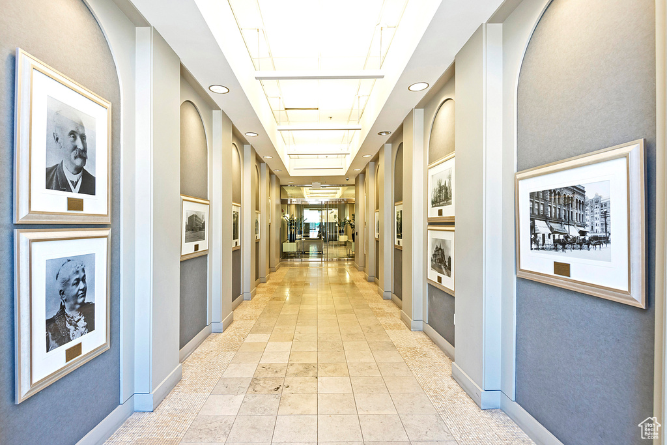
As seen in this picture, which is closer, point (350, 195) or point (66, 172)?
point (66, 172)

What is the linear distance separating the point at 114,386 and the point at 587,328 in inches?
140

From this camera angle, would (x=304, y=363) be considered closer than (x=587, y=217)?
No

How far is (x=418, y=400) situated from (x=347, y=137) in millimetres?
6962

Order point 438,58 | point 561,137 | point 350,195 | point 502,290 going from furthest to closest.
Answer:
point 350,195 → point 438,58 → point 502,290 → point 561,137

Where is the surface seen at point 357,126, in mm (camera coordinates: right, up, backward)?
(550, 2156, -7031)

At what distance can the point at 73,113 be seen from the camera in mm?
2100

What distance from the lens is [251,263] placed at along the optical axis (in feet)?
23.8

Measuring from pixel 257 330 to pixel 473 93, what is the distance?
453 centimetres

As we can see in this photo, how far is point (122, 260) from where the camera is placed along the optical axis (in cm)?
265

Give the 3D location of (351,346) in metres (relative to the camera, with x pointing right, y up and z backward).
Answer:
(0.26, -1.77, -4.47)

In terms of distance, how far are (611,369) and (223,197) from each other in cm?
491

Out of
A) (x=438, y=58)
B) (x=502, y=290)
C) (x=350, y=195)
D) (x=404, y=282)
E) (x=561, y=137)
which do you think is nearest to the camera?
(x=561, y=137)

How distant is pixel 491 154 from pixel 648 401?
1975mm

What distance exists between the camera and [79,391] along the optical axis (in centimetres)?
221

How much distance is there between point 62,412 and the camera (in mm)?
2070

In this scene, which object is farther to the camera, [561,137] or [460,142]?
[460,142]

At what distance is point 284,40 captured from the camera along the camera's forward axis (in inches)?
168

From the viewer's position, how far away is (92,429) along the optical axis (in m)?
2.34

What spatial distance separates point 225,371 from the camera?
145 inches

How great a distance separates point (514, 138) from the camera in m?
2.65

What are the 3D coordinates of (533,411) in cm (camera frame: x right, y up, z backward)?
(158, -150, -247)

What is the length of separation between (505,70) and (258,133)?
4.52m
